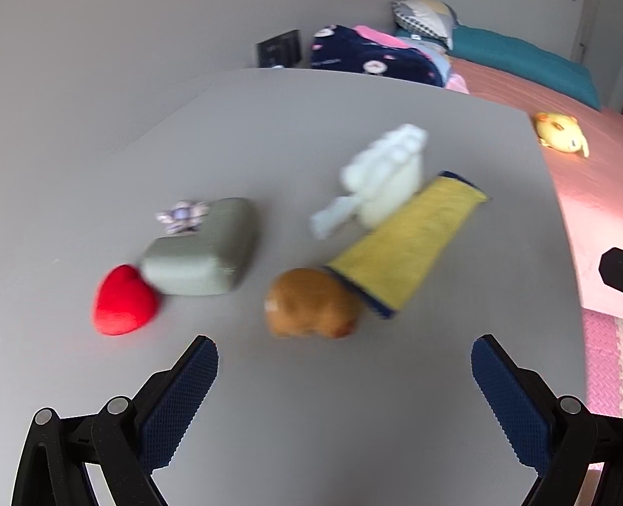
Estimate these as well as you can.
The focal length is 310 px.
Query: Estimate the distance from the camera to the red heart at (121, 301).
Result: Its depth is about 16.1 cm.
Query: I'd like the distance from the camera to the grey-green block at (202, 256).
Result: Somewhere near 16.4 cm.
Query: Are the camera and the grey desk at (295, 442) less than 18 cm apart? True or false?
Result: true
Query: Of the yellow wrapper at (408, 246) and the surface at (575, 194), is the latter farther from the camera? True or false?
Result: true
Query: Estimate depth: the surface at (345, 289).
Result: The camera is 15.7 cm from the surface at (345, 289).
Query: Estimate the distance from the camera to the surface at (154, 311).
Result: Around 17.3 cm.
